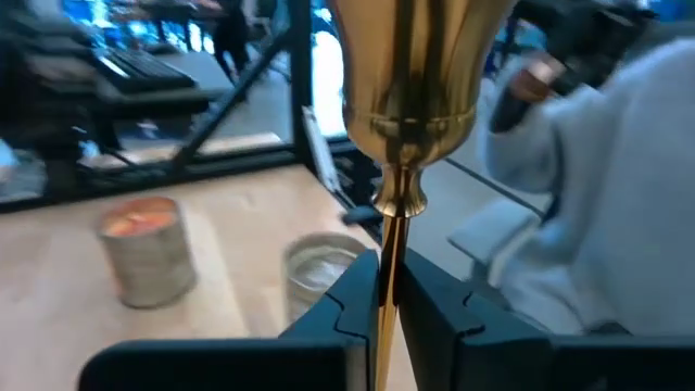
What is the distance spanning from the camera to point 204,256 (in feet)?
1.39

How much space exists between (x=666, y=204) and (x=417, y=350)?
0.43 meters

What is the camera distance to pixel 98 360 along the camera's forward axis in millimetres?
36

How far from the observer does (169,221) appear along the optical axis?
338 mm

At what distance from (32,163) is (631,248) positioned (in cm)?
85.7

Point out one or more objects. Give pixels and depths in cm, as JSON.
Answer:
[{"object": "slim gold holder", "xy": [411, 75], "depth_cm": 6.8}]

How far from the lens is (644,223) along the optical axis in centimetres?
39.2

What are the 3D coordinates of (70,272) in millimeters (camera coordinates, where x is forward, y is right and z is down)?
(387, -312, 81)

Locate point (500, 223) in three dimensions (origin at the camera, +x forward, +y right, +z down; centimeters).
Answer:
(74.5, 31.8, 5.1)

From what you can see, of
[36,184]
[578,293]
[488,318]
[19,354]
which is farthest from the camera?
[36,184]

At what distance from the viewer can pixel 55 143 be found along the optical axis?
0.48 metres

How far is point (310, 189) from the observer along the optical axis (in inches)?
22.78

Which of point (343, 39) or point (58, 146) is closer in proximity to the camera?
point (343, 39)

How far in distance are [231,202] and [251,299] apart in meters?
0.21

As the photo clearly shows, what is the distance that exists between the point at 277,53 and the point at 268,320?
1.336 feet

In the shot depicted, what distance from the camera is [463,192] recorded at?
2349mm

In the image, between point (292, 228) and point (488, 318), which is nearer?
point (488, 318)

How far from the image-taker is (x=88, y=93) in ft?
1.52
